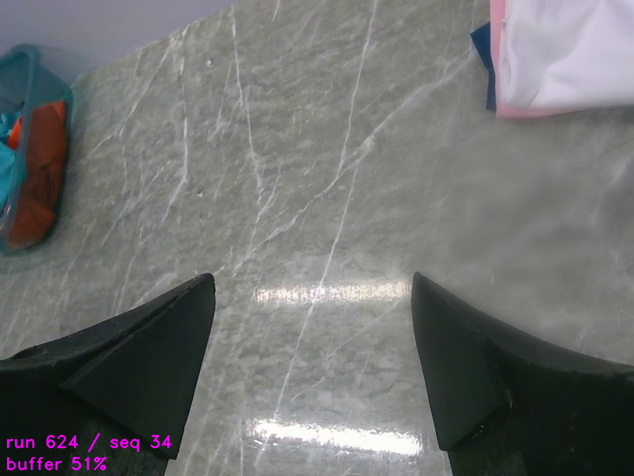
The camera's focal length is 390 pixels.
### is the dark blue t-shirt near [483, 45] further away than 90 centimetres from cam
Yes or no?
no

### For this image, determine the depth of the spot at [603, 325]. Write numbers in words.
twenty-nine centimetres

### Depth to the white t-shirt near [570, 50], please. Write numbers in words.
thirty centimetres

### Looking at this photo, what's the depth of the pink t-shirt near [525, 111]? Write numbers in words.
thirty-three centimetres

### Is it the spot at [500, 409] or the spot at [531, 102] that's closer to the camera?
the spot at [500, 409]

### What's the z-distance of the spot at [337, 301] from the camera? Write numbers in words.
thirty-nine centimetres

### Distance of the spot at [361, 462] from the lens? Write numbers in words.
thirty-five centimetres

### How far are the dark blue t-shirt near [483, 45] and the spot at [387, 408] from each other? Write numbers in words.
thirty-six centimetres

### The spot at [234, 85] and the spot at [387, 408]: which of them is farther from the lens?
the spot at [234, 85]

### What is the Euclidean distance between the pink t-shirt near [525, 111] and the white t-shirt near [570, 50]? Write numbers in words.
five centimetres

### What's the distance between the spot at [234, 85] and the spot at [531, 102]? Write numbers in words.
thirty-seven centimetres

